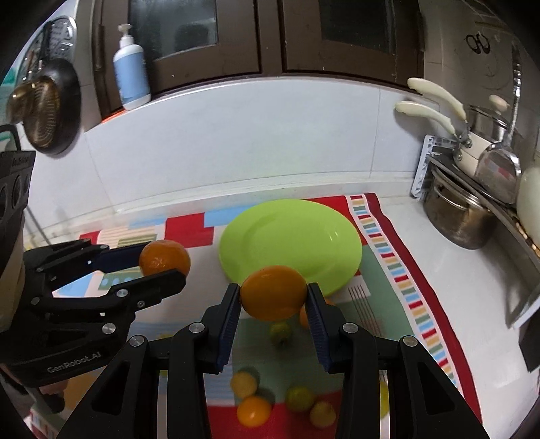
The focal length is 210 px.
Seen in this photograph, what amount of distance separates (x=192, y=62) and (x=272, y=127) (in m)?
0.216

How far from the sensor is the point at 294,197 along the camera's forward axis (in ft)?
1.349

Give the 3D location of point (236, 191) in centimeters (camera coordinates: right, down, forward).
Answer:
(-7.1, -7.9, 39.4)

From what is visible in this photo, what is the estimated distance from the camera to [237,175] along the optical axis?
385 millimetres

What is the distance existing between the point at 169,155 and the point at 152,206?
12.2 centimetres

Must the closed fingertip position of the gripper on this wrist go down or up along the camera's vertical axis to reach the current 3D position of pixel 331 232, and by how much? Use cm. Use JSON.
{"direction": "up", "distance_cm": 3.6}

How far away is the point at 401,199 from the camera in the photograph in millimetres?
430

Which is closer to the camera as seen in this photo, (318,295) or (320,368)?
(318,295)

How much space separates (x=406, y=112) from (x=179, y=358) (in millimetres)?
456

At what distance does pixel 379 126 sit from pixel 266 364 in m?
0.446

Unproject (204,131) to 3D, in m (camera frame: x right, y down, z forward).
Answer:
(-0.120, -0.175, 0.318)

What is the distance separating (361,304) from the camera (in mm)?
246

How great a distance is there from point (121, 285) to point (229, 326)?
6.9 centimetres

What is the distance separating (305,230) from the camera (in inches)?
13.93

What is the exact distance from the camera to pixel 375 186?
0.416 meters

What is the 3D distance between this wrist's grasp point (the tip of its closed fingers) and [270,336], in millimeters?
111

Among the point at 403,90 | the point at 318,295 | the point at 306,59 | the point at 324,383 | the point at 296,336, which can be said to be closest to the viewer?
the point at 318,295

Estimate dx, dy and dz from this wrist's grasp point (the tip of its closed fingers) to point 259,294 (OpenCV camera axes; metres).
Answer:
(-0.008, -0.004, -0.023)

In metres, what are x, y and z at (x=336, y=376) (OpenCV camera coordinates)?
(0.070, 0.158, 0.180)

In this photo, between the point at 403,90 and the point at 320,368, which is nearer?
the point at 320,368

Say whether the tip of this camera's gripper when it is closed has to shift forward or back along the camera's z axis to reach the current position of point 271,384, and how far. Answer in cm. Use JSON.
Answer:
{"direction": "forward", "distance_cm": 5.0}

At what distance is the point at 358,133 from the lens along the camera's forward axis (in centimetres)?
34.9

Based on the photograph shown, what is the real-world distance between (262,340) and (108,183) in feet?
1.427

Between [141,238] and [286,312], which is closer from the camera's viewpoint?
[286,312]

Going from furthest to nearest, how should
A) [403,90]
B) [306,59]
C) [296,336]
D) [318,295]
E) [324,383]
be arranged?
[403,90]
[306,59]
[296,336]
[324,383]
[318,295]

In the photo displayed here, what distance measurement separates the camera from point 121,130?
10.92 inches

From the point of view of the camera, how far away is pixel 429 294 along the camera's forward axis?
0.238 meters
